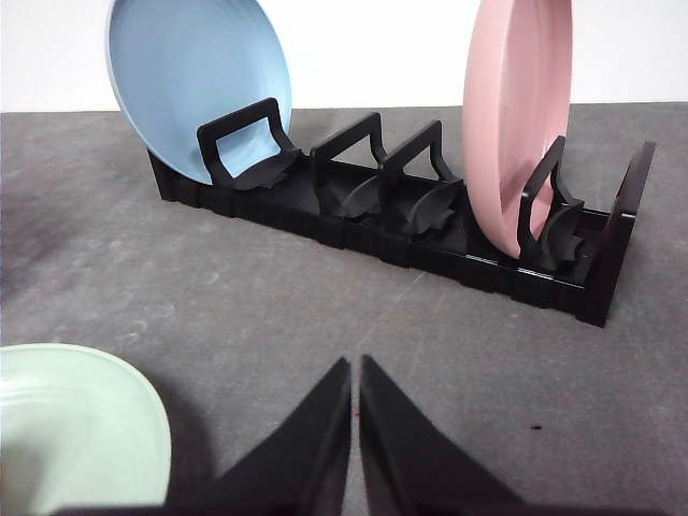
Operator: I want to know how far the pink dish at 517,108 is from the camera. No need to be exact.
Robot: approx. 361 millimetres
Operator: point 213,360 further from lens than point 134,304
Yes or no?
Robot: no
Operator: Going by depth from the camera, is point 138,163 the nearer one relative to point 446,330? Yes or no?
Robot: no
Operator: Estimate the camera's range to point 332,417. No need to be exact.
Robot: approx. 92 millimetres
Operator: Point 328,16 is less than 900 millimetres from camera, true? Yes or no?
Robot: yes
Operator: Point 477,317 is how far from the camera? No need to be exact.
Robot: approx. 316 millimetres
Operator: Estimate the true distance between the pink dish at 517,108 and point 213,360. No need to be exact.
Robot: approx. 277 millimetres
